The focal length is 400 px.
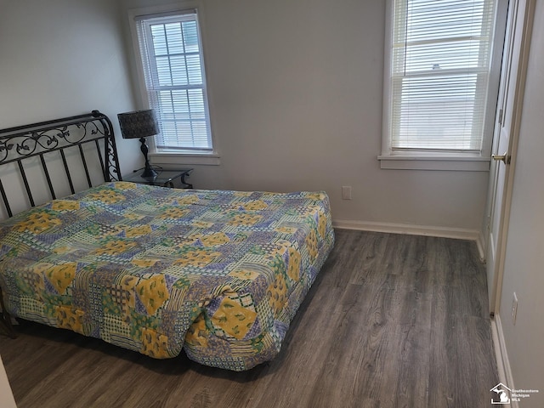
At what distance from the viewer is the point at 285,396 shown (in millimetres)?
1852

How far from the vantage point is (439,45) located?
3.03 m

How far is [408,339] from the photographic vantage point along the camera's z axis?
7.13 ft

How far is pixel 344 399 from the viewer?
1.81m

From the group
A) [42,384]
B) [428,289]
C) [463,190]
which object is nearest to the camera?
[42,384]

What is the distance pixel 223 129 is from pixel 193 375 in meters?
2.43

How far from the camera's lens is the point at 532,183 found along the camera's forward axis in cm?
153

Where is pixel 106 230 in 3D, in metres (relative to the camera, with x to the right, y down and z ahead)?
(-1.11, 0.18, 2.69)

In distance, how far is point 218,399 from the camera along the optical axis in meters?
1.86

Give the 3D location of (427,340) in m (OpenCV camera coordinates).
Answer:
(0.84, 0.73, 2.16)

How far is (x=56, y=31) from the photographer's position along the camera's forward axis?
3150mm

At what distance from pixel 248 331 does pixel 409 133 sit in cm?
226

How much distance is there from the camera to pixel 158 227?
271 cm

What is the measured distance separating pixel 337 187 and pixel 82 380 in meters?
2.48

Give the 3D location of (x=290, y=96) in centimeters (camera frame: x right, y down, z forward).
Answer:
(16, -95, 354)

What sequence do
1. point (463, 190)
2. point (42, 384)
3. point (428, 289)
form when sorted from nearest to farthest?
1. point (42, 384)
2. point (428, 289)
3. point (463, 190)

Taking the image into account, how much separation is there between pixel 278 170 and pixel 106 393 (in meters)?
2.40

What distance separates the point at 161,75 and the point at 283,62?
1.26m

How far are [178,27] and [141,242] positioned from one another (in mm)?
2247

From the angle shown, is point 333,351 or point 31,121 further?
point 31,121

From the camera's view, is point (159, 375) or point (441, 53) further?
point (441, 53)

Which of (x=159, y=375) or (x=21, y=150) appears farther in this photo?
(x=21, y=150)

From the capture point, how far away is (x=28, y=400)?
1911 mm
